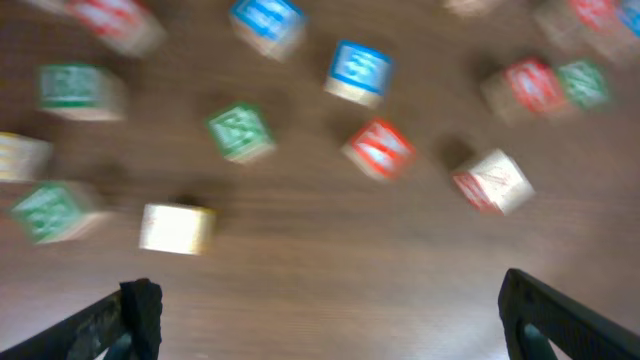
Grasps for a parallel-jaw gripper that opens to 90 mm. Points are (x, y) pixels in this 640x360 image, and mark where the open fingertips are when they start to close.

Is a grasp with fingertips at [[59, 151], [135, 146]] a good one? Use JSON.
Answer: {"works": false, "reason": "misses"}

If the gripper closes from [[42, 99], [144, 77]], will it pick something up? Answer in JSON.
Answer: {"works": true}

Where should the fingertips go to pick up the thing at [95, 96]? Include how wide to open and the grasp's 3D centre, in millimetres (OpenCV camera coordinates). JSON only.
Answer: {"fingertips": [[46, 91], [146, 99]], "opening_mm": 71, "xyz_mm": [-165, -62, 237]}

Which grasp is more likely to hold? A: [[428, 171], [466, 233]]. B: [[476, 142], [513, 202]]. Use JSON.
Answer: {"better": "B", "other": "misses"}

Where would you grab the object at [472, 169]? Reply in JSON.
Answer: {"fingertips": [[447, 217], [529, 171]]}

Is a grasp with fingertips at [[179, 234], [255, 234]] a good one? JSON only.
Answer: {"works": false, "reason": "finger_hits_object"}

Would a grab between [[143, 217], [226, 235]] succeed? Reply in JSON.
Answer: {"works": true}

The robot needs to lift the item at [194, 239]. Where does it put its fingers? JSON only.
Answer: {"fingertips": [[176, 269], [196, 182]]}

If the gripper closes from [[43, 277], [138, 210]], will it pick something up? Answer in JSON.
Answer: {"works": false, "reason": "slips"}

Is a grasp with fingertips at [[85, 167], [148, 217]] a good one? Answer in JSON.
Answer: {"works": false, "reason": "slips"}

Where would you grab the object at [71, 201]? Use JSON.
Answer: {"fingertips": [[24, 243], [120, 178]]}

